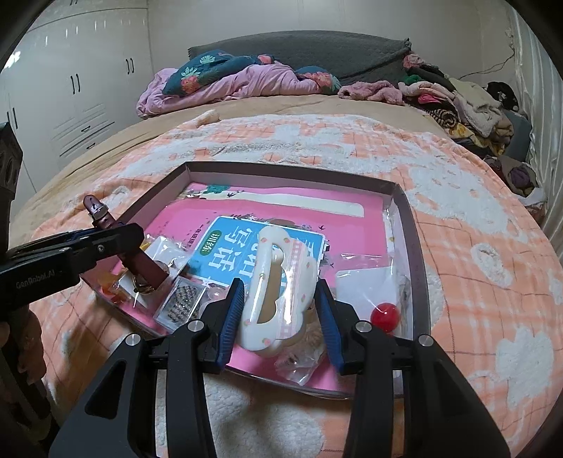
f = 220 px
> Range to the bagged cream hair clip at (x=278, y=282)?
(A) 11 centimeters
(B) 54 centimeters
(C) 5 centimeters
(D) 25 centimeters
A
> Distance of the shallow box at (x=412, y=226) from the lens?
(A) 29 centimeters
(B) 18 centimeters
B
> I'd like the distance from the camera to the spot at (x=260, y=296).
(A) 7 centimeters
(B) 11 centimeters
B
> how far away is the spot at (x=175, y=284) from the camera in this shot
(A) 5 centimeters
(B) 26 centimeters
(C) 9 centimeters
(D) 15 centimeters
D
